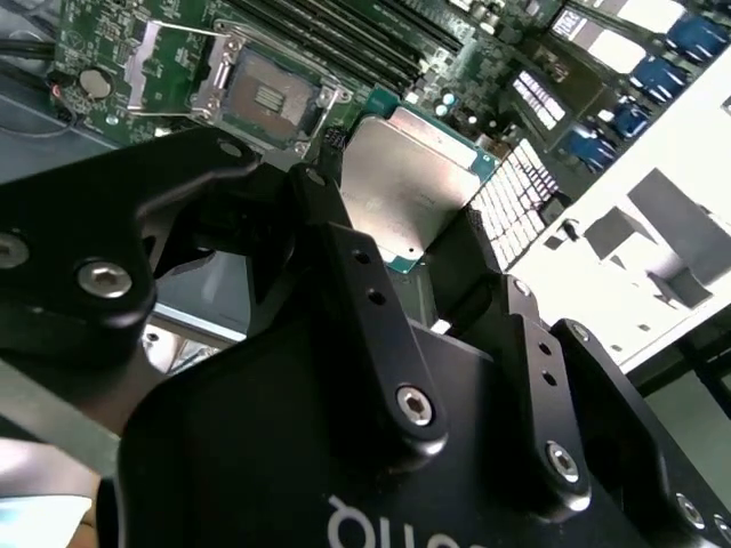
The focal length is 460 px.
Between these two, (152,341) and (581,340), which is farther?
(152,341)

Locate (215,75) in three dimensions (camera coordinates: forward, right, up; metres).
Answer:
(0.313, -0.103, 0.137)

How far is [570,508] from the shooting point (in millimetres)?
70

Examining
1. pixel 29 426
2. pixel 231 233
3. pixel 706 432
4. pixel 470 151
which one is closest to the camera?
pixel 29 426

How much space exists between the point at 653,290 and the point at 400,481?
0.508m

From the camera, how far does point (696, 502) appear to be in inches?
3.44

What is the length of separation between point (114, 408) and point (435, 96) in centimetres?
31.5

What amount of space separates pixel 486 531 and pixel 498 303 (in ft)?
0.211

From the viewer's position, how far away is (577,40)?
0.861ft

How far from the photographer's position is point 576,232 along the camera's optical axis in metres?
0.222

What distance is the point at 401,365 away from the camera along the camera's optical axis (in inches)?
2.83

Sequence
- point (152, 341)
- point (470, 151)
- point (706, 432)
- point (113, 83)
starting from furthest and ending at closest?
point (706, 432)
point (152, 341)
point (113, 83)
point (470, 151)

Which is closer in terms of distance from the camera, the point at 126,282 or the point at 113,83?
the point at 126,282

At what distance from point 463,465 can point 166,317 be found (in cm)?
23.2

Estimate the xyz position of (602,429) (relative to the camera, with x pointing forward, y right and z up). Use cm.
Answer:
(10.5, 5.6, -3.7)

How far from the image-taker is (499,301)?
0.119 metres

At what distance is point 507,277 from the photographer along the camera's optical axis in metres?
0.127

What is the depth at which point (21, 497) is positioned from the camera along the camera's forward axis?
0.320 m

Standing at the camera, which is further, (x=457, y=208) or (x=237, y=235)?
(x=457, y=208)

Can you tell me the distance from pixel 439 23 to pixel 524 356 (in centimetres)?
27.3

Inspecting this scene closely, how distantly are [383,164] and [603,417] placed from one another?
0.302ft

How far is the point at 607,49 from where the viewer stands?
23.3 cm

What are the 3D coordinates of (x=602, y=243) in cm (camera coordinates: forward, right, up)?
(39.8, 21.1, 2.5)
